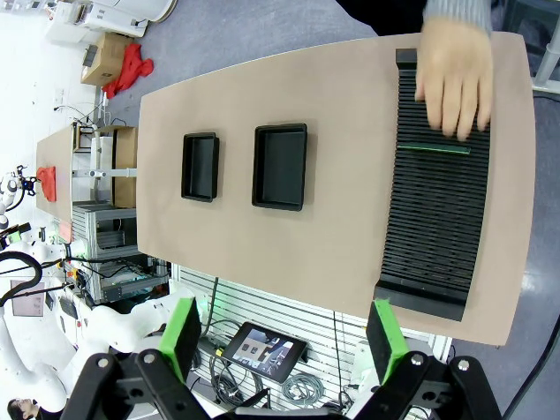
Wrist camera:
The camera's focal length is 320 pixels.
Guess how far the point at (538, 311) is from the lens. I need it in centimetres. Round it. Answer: 105 centimetres
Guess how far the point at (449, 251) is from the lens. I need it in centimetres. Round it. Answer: 51 centimetres
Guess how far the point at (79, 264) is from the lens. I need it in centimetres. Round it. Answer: 181 centimetres
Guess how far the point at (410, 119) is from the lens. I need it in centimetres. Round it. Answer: 54 centimetres
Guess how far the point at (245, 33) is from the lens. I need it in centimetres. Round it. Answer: 187 centimetres
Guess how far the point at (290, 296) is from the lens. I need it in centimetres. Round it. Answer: 74 centimetres
